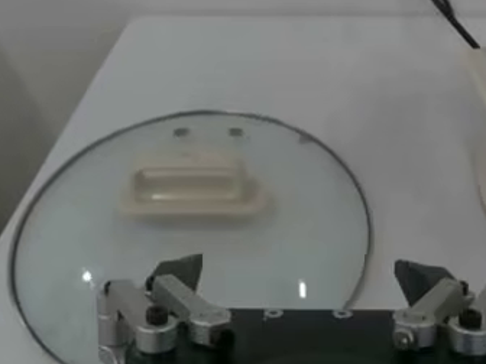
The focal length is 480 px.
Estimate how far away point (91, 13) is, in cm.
65.8
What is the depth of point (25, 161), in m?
0.84
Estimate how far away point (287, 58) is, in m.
0.57
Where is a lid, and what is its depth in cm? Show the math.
Location: (216, 184)
Edges: (10, 289), (354, 179)
Apparent span = √((354 − 10)² + (289 − 179)²) = 361 px
True span ≈ 27.9 cm
Distance = focal length × true span ÷ apparent span = 480 × 27.9 ÷ 361 = 37.1 cm
